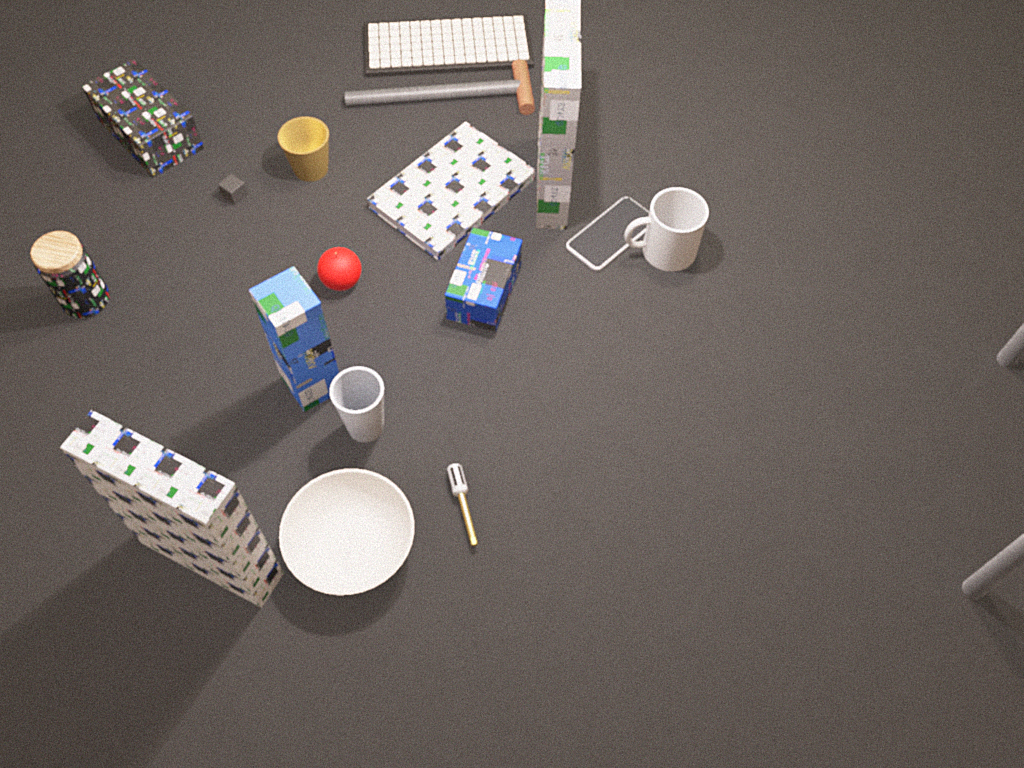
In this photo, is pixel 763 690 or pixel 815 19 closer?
pixel 763 690

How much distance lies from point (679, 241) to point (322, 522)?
0.666 m

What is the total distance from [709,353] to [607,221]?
0.282m

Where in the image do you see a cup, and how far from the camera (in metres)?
(356, 397), 1.373 metres

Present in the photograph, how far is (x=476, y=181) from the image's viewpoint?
160.4cm

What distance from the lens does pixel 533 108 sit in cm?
170.1

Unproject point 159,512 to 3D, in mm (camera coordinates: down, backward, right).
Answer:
(142, -1087, -390)

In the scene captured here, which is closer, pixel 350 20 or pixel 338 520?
pixel 338 520

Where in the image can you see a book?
(451, 190)

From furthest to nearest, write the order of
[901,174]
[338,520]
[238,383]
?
[901,174] > [238,383] > [338,520]

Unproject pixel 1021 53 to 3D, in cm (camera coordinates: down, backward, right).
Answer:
(-60.8, -180.9, 93.8)

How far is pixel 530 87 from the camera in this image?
1.717 metres

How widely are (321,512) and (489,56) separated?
90.3 centimetres

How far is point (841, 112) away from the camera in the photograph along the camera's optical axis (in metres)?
1.726

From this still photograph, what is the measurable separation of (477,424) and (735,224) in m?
0.554

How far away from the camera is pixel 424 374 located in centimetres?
144.4

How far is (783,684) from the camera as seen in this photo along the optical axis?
1226 millimetres

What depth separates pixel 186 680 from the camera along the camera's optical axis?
121.7 centimetres

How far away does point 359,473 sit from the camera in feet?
4.308
